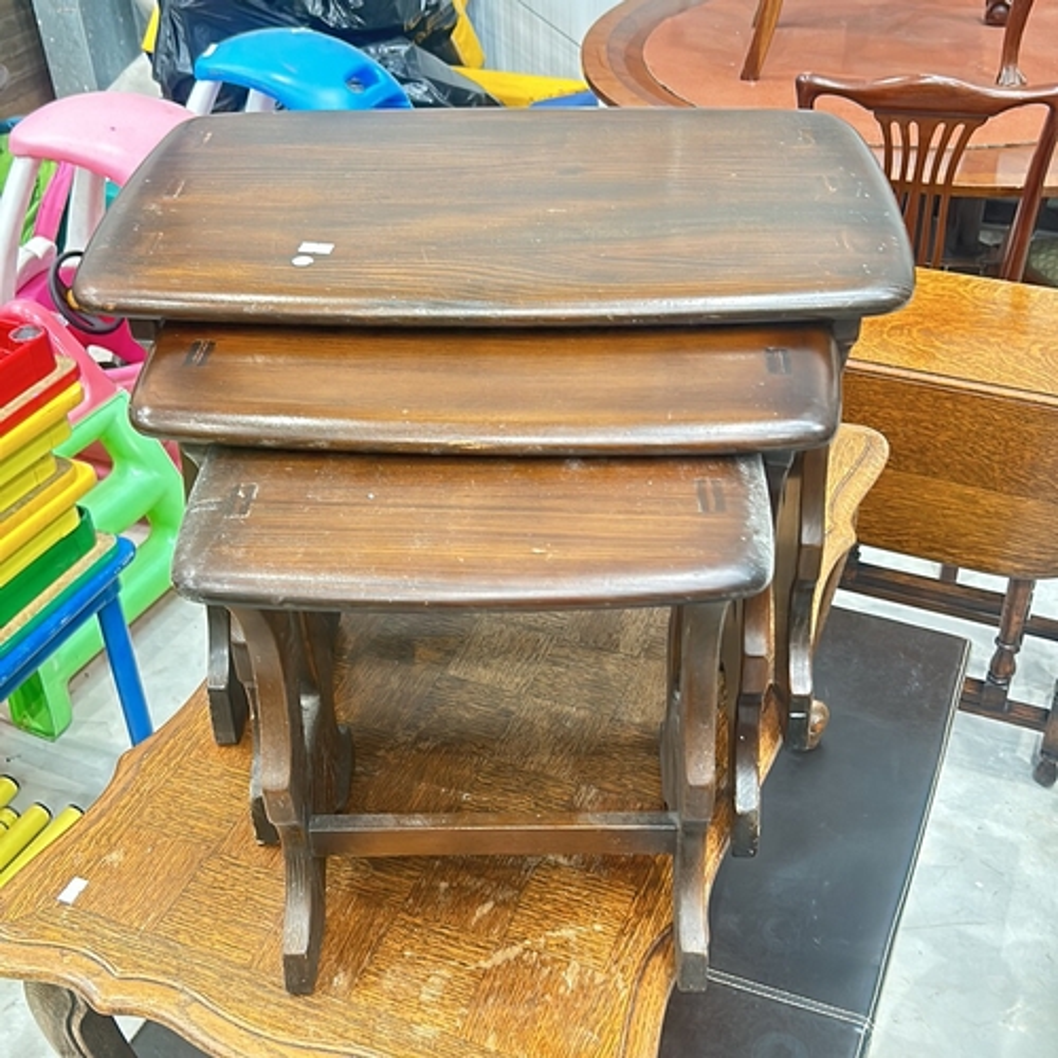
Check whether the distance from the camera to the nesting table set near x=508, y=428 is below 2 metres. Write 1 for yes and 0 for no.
1
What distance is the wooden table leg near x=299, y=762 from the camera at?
1.33 metres.
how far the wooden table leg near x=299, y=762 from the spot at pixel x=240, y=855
Roughly 0.18 metres.
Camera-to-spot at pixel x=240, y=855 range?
Its depth is about 1.48 metres.
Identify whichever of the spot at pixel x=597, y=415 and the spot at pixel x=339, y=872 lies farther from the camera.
The spot at pixel x=339, y=872 is the farther one.
